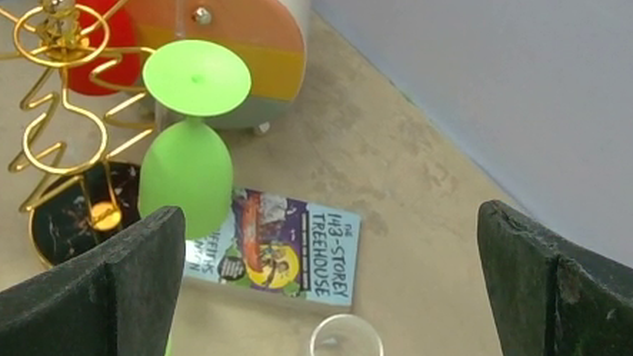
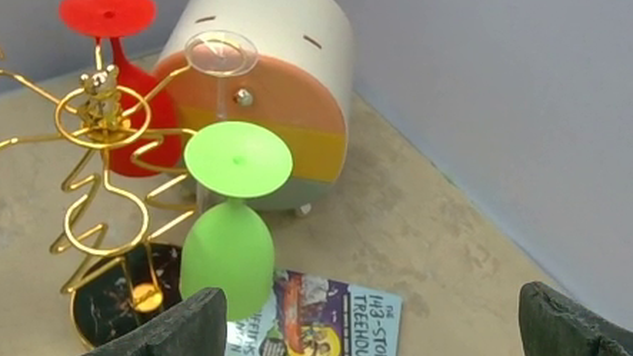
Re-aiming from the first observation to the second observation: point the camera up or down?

up

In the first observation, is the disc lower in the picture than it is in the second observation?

no

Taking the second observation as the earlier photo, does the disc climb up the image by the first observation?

yes

